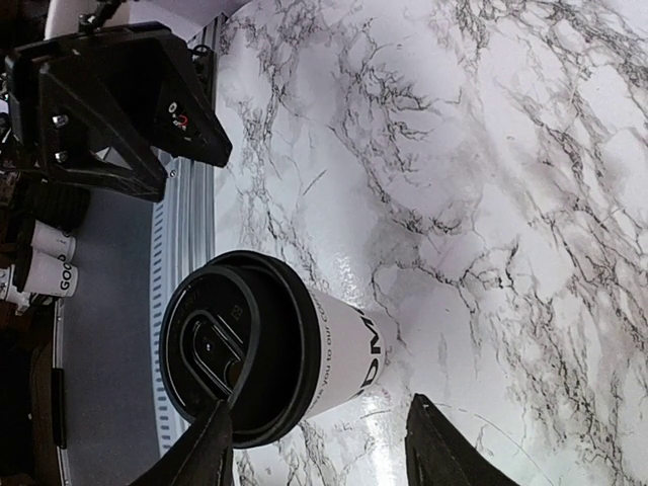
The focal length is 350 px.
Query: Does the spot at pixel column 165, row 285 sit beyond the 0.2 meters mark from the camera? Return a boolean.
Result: true
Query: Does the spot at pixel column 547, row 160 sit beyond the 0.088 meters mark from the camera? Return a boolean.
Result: true
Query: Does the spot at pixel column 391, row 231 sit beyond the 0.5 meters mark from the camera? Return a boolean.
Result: false
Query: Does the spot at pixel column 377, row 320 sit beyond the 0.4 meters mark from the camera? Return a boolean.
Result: false
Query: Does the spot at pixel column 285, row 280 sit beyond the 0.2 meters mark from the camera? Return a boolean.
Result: false
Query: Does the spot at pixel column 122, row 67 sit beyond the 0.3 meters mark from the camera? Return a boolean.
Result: false
